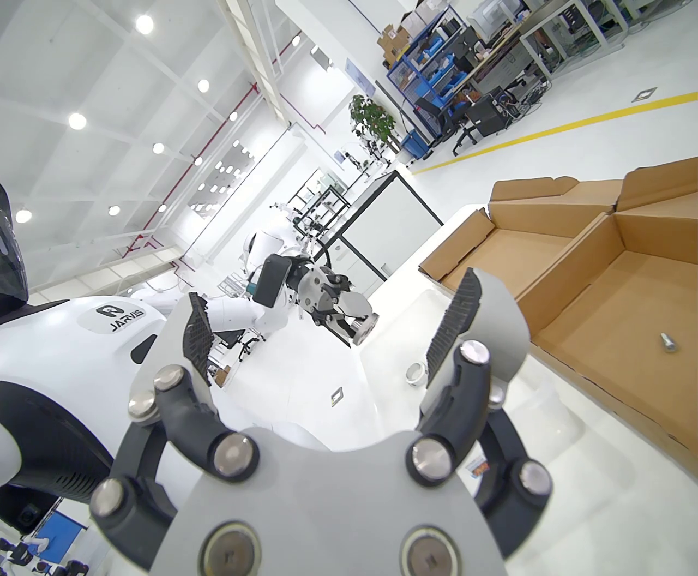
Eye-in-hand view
the point at (81, 45) or the point at (220, 214) farther away	The point at (220, 214)
the point at (80, 291) or the point at (488, 147) in front	The point at (488, 147)
the point at (254, 185) vs the point at (202, 63) nearer	The point at (202, 63)
the point at (488, 147) → the point at (254, 185) length	4.57 m
point-to-point distance the point at (220, 214)–the point at (81, 45)	3.58 m
viewer distance to the point at (344, 133)	5.59 m
